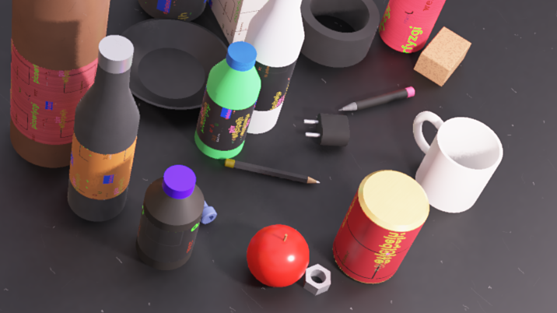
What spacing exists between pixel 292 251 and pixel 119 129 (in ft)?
0.70

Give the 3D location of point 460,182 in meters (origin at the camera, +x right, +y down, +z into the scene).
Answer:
(0.200, 0.029, 1.126)

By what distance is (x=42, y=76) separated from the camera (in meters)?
0.98

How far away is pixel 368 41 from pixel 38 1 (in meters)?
0.47

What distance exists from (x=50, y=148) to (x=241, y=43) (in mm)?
224

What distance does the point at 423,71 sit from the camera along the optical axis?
50.74 inches

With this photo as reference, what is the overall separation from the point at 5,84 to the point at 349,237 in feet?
1.37

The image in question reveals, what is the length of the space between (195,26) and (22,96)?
27.9 centimetres

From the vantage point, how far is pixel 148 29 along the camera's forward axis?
1217 mm

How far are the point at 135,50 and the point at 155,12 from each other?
0.06 meters

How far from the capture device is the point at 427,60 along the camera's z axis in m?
1.27

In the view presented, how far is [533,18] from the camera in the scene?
4.613 ft

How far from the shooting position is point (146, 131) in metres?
1.15

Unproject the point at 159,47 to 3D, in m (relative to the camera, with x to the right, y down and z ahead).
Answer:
(-0.141, -0.128, 1.221)

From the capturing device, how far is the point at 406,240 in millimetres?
1027

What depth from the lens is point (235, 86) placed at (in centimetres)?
106.1

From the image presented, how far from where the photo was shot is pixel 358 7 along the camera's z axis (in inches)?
50.91

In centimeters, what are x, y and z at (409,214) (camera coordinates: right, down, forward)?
(12.9, 5.7, 101.5)
